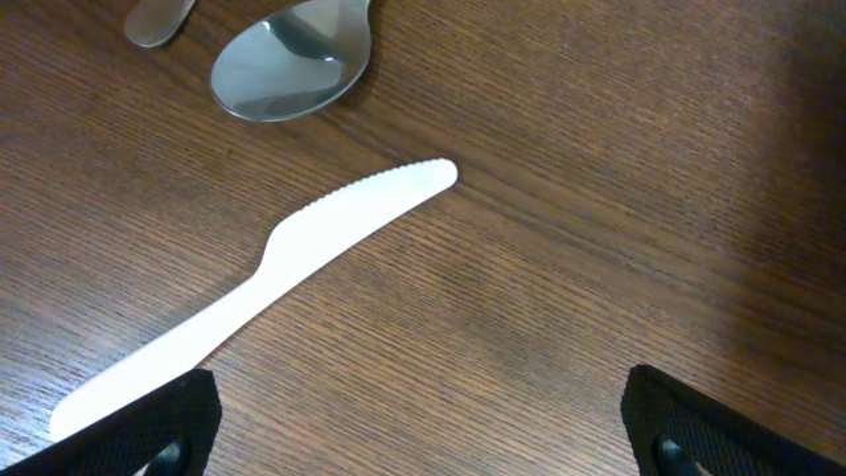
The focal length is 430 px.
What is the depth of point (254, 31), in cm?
15.9
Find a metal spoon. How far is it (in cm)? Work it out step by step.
Position in the image: (288, 65)
Edge pixels: (212, 89), (371, 36)
Size in pixels = √((371 - 212)² + (89 - 36)²) = 168 px
Real size ≈ 6.3 cm
Depth = focal length · real size / size in pixels = 430 · 6.3 / 168 = 16.1 cm
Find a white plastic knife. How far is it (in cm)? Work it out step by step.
Position in the image: (336, 222)
Edge pixels: (50, 426), (425, 161)
Size in pixels = √((425 - 50)² + (426 - 161)²) = 459 px
Real size ≈ 17.2 cm
Depth = focal length · real size / size in pixels = 430 · 17.2 / 459 = 16.1 cm
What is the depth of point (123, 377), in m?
0.159
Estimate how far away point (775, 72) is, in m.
0.164
